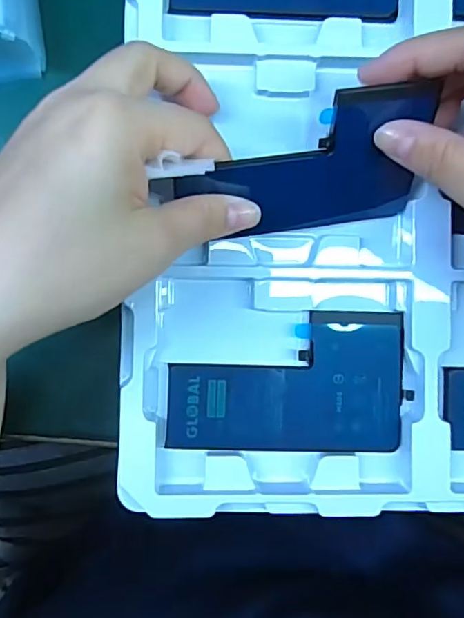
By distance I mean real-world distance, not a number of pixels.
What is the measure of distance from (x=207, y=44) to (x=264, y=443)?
0.615 feet

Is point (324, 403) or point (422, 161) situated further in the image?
point (324, 403)

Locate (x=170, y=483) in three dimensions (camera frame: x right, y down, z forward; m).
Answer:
(-0.029, 0.081, 0.246)

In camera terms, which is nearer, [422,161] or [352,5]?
[422,161]

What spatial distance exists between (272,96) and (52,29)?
0.128m

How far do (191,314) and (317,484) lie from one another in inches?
3.82

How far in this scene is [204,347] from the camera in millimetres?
249

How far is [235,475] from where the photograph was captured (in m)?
0.248

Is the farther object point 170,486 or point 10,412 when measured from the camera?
point 10,412

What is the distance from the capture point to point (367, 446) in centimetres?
25.4

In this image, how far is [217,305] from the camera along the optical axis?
24.9 cm

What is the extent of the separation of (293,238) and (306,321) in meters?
0.040

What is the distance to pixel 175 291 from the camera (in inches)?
9.62

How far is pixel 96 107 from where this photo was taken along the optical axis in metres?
0.162

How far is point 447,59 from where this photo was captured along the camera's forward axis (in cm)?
18.8

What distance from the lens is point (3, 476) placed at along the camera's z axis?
1.250ft

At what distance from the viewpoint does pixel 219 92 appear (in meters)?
0.241

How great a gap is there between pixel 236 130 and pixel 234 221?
5.8cm

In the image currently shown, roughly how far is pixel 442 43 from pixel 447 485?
189mm

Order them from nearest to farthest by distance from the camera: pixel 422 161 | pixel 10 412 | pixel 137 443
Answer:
1. pixel 422 161
2. pixel 137 443
3. pixel 10 412

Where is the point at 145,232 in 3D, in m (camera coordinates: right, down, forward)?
(-0.029, -0.026, 0.174)

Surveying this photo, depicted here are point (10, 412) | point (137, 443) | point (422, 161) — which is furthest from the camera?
point (10, 412)

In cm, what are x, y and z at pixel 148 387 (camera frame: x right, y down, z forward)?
(-3.9, 3.7, 24.7)
